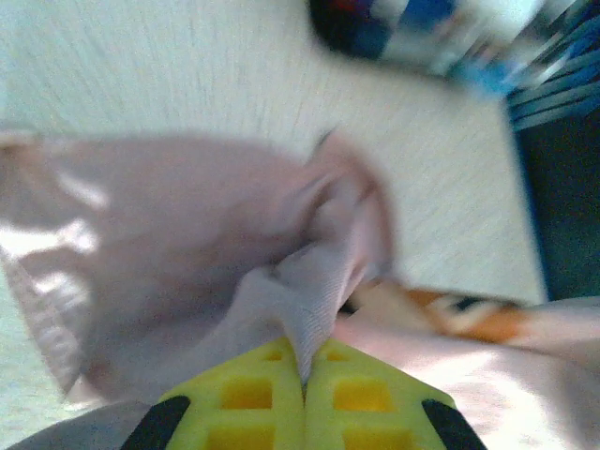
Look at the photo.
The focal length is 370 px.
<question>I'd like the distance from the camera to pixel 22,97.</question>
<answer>The depth is 219 millimetres.</answer>
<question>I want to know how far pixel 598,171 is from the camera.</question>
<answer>Pixel 598,171 sits about 464 millimetres away.</answer>
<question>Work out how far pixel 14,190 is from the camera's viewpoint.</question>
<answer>213 millimetres or so.</answer>
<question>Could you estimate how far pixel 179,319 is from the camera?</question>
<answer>The depth is 250 millimetres.</answer>
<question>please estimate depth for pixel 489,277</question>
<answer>That's 466 millimetres.</answer>
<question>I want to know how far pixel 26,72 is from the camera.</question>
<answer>Roughly 221 millimetres from the viewpoint.</answer>
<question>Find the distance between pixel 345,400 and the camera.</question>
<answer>I'd say 71 millimetres.</answer>
